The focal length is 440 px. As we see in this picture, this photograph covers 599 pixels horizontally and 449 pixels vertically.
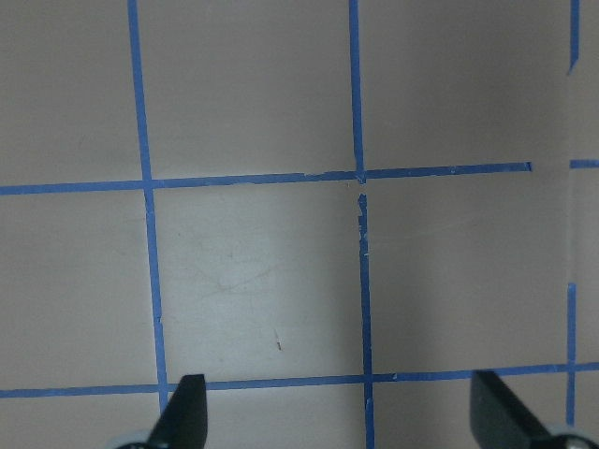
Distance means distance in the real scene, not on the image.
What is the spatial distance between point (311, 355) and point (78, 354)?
10.75 inches

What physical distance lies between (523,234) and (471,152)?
113mm

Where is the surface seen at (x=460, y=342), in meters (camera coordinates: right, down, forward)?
(0.180, 0.141, 0.517)

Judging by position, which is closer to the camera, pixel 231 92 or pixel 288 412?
pixel 231 92

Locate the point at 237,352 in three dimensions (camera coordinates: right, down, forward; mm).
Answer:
(-82, 151, 514)

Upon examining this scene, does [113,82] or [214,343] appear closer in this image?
[113,82]

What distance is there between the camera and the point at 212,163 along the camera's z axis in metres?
0.482

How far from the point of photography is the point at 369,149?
483mm

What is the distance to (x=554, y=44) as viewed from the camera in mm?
468

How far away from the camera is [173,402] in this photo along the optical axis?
13.0 cm

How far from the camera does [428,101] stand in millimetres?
476

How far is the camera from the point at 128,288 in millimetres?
502

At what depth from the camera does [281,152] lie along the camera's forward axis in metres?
0.481

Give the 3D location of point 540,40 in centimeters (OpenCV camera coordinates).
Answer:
(25.0, -19.6, 46.7)

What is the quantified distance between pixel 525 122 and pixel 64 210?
1.705 feet

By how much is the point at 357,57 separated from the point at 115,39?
256mm

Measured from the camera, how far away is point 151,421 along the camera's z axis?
1.721 feet

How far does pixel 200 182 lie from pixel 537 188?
1.236 feet

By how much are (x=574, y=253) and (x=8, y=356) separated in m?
0.669

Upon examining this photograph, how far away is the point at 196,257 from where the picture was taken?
19.58 inches
